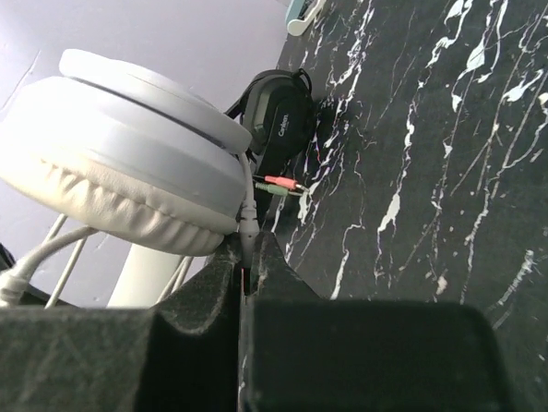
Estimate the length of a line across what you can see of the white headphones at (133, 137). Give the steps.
Real span ≈ 4.8 cm
Endpoints: (94, 228), (161, 76)
Span in the image = √((161 - 94)² + (228 - 76)²) = 166 px
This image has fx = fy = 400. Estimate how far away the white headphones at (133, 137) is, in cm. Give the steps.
Depth = focal length × real span / span in the image = 400 × 4.8 / 166 = 11.6 cm
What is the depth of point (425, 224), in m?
0.234
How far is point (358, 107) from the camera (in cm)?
36.0
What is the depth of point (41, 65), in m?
0.553
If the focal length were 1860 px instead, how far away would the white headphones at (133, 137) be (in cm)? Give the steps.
Depth = focal length × real span / span in the image = 1860 × 4.8 / 166 = 53.8 cm
